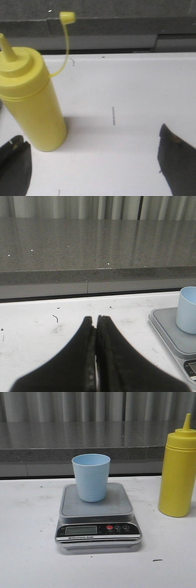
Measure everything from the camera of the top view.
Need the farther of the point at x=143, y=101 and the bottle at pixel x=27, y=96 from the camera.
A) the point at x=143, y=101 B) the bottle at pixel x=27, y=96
A

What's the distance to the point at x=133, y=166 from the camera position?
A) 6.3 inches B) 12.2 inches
B

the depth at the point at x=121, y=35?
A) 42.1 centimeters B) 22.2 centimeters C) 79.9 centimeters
A

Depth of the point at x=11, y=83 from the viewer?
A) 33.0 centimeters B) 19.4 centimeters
B

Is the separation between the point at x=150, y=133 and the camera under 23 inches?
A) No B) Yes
B

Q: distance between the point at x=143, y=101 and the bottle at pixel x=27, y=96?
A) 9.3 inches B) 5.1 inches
A

